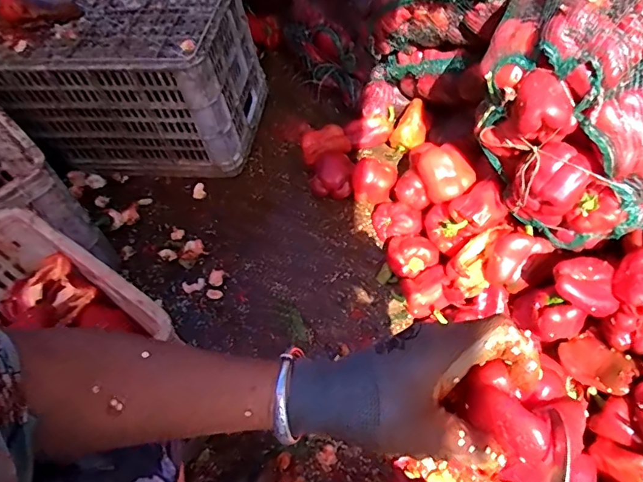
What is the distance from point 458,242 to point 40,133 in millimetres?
890

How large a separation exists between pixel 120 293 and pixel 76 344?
317 millimetres

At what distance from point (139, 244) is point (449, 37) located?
0.738 metres

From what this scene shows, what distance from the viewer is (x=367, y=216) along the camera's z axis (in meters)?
0.992

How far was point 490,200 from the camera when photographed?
2.492 feet

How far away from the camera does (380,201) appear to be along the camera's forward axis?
970 mm

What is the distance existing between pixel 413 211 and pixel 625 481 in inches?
20.81

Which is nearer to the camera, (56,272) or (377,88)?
(56,272)

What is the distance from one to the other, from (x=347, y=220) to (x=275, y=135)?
0.328 meters

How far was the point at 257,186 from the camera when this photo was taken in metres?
1.082

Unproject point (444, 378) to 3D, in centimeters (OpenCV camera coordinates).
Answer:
(7.5, 8.4, 28.7)

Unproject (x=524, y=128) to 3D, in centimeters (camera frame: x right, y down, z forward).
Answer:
(26.3, -14.5, 59.9)

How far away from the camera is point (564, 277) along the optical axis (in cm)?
63.3

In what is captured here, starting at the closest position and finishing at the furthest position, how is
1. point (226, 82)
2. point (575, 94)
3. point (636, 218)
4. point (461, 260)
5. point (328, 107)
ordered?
1. point (575, 94)
2. point (636, 218)
3. point (461, 260)
4. point (226, 82)
5. point (328, 107)

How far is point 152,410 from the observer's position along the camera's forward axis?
0.953 ft

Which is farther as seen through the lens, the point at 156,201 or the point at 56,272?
the point at 156,201

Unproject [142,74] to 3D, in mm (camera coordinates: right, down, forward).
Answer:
(-325, -304, 902)

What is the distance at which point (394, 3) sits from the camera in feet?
2.942

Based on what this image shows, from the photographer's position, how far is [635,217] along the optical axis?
62.2 cm

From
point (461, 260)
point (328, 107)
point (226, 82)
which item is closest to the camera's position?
point (461, 260)

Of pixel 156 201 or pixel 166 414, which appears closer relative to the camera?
pixel 166 414

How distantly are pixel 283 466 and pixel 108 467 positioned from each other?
415 millimetres

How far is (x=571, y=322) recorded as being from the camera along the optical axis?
663 millimetres
